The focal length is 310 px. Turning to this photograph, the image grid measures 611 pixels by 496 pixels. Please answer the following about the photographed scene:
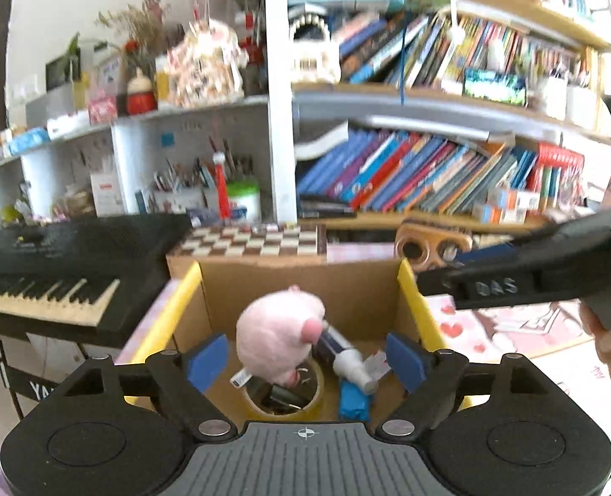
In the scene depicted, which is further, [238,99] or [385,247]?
[385,247]

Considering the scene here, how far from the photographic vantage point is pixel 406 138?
648 millimetres

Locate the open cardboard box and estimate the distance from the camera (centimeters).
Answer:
[303, 281], 34.3 centimeters

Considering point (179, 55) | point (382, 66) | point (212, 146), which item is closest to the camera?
point (179, 55)

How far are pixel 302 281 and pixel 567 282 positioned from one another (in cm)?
27.7

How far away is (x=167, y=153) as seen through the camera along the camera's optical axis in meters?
0.856

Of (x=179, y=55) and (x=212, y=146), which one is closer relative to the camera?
(x=179, y=55)

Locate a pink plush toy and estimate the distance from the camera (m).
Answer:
(280,331), 0.245 m

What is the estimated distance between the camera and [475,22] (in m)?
0.509

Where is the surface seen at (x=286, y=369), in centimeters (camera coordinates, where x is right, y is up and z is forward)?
(-1.6, -10.1, 24.7)

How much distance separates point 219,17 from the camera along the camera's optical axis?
626 mm

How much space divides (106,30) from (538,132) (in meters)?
1.402

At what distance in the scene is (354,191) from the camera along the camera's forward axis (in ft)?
2.286

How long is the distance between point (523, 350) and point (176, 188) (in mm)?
814

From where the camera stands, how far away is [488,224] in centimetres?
65.4

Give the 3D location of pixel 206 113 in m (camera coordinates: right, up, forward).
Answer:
(-0.286, 0.390, 0.816)

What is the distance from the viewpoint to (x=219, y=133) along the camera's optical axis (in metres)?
0.829

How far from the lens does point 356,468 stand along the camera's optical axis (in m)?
0.046

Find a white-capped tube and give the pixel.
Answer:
(347,359)

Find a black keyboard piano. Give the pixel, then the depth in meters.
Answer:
(55, 273), 0.503 meters

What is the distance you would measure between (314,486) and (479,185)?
788 millimetres
